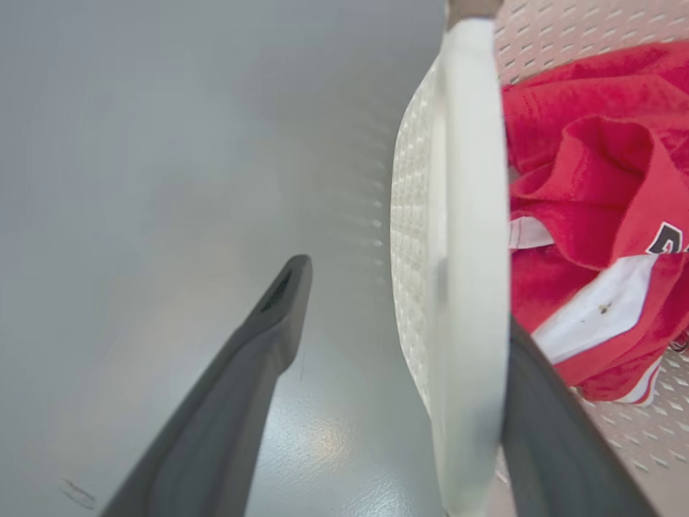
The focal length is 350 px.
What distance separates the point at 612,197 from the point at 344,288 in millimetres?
152

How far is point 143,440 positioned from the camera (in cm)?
22.8

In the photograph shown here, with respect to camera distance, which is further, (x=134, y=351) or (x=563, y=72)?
(x=134, y=351)

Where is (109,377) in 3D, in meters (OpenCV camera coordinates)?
(-0.142, 0.072, 0.219)

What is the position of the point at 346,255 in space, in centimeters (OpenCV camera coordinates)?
(0.1, -0.2, 22.7)

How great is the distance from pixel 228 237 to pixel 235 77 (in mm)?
94

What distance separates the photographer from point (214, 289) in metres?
0.221

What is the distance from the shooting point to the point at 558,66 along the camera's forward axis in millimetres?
170

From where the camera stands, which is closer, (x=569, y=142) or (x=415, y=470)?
(x=569, y=142)

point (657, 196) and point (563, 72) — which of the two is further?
point (563, 72)

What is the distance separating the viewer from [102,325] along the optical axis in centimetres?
21.5

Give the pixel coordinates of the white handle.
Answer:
(469, 179)

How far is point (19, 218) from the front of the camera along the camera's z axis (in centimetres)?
19.9

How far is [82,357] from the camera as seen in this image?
21.5 cm

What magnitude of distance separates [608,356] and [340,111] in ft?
0.652

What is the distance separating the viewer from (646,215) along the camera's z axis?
13.7 centimetres

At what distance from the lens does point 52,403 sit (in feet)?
0.710

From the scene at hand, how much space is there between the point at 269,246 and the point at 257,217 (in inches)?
0.76
